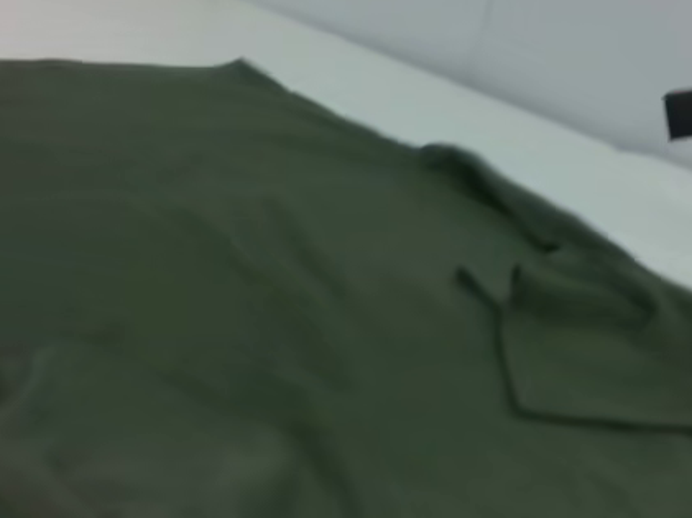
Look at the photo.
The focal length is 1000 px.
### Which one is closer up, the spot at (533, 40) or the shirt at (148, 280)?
the shirt at (148, 280)

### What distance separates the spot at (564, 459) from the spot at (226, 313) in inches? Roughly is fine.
around 6 in

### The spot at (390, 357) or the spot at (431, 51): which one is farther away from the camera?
the spot at (431, 51)

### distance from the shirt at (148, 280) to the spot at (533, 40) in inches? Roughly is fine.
around 27 in

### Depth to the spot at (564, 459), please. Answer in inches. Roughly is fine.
around 15 in

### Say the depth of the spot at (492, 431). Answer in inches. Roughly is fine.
around 15 in

